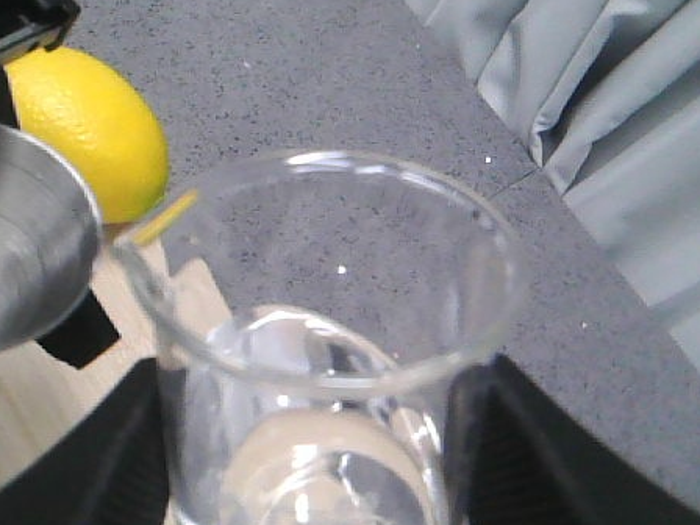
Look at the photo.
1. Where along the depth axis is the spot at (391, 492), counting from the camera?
About 8.6 centimeters.
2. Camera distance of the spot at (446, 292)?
About 13.9 centimeters.
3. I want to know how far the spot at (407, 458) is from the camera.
About 8.5 centimeters.
